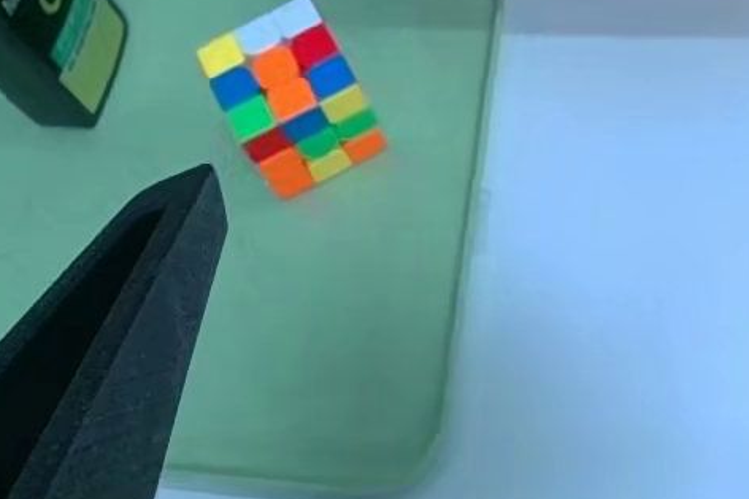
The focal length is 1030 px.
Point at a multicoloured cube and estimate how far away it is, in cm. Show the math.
Location: (284, 86)
Opposite edges: (253, 21), (331, 177)
Size in the image = √((331 − 253)² + (177 − 21)²) = 174 px
Physical size ≈ 7.5 cm
Distance from the camera = focal length × physical size ÷ size in the image = 1030 × 7.5 ÷ 174 = 44.4 cm
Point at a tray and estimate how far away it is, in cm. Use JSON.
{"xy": [313, 396], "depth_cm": 43.3}
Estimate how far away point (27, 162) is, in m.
0.497
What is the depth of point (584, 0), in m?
0.500
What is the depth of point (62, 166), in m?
0.494
